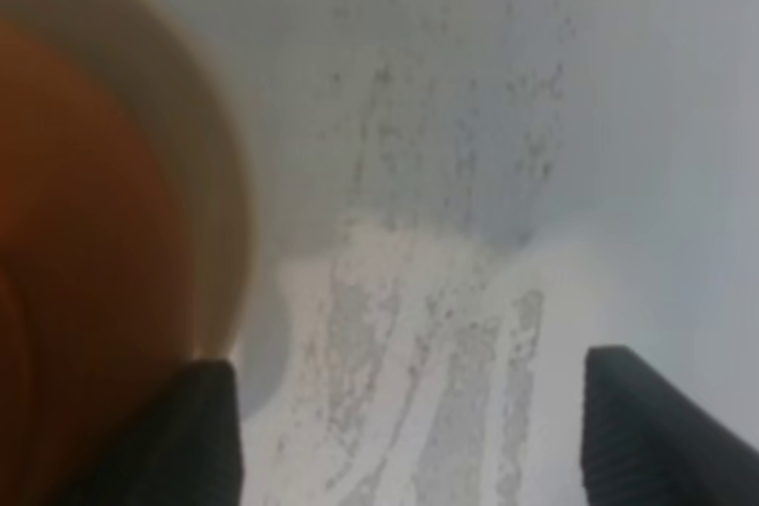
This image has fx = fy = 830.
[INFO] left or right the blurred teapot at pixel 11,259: Left.
